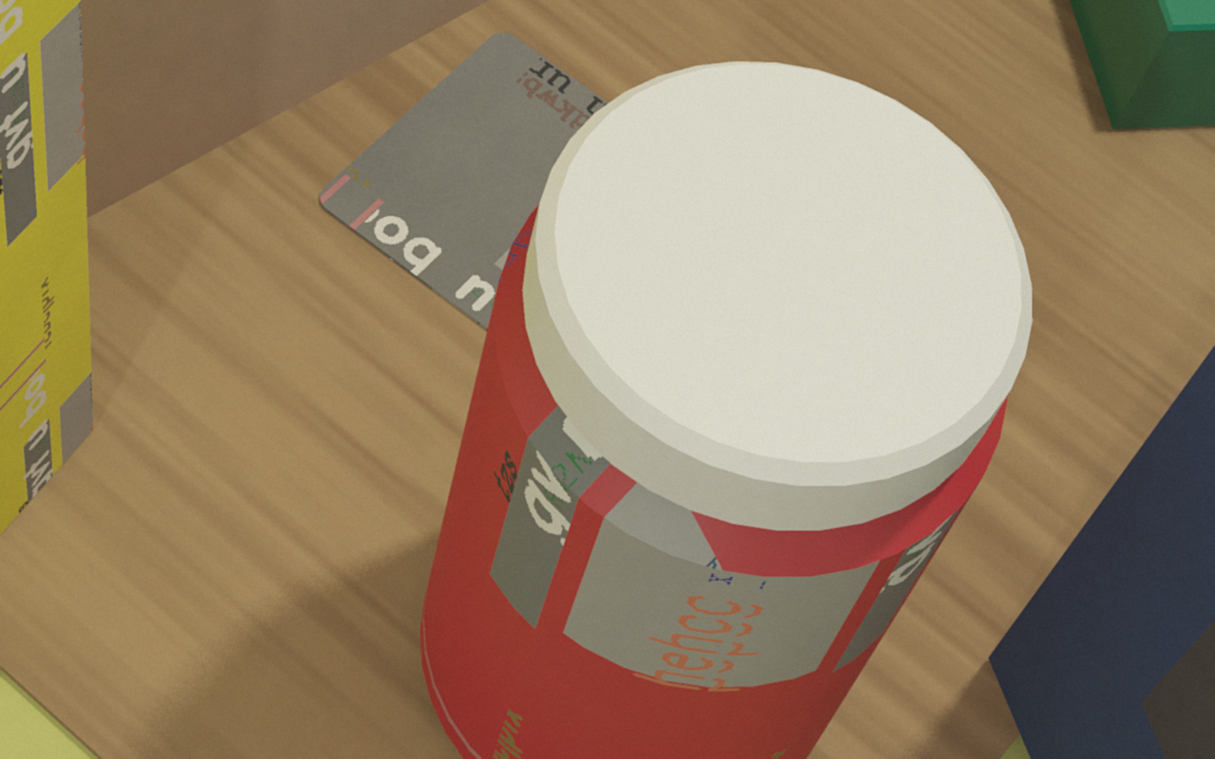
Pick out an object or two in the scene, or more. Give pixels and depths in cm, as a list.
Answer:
- jar (719, 420): 27.2 cm

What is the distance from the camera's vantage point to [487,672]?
339mm

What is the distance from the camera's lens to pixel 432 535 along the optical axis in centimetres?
39.1

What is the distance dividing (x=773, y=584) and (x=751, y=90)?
2.42 inches

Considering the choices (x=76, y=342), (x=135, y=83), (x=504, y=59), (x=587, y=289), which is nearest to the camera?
(x=587, y=289)

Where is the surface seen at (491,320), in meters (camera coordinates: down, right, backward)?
(-0.008, -0.015, -0.304)

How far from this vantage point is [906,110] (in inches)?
11.83

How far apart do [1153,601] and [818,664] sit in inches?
2.21

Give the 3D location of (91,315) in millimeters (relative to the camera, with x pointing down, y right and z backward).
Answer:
(-11, -87, -402)

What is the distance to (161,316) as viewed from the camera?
0.404m

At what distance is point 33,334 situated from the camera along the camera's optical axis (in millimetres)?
345

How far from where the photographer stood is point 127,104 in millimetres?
394

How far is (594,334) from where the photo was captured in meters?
0.275

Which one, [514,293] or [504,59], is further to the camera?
[504,59]

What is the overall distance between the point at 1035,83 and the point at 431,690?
18.0cm

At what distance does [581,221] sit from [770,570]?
0.047 meters

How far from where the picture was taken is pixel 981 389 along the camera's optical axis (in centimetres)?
28.0

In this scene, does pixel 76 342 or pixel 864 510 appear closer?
pixel 864 510
